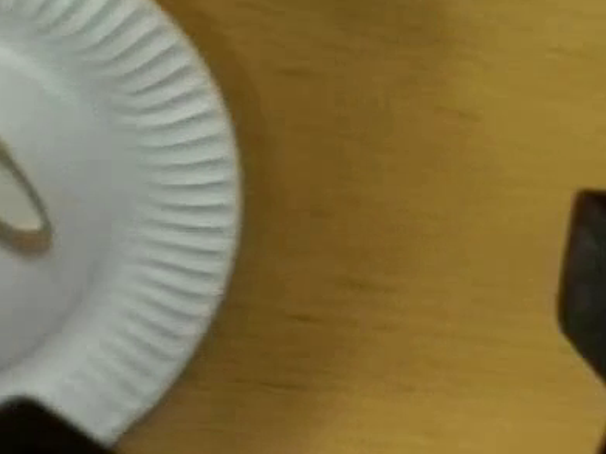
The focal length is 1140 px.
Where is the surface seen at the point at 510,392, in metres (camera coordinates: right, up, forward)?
(0.084, -0.068, 0.515)

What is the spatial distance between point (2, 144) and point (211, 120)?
0.073 m

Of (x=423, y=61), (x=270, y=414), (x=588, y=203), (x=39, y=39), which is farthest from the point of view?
(x=270, y=414)

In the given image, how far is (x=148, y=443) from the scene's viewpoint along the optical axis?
0.451 m

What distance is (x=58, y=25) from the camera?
35.6 cm

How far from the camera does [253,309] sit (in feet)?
1.451

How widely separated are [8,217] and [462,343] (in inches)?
7.99

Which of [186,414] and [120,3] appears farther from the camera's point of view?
[186,414]

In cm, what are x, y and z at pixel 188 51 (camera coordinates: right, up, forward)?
(-3.7, 5.8, 37.3)

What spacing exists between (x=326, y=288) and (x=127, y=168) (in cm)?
10.2

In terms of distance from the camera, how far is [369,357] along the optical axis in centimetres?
47.6

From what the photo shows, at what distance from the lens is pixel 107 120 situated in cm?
37.9

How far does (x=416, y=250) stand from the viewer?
460mm

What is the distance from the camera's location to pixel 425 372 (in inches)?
19.36

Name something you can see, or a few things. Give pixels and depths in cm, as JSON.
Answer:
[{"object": "white paper plate", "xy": [191, 168], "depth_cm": 39.7}]

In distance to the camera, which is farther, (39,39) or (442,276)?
(442,276)

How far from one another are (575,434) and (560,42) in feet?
0.613

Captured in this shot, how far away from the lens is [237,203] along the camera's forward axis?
0.408 meters
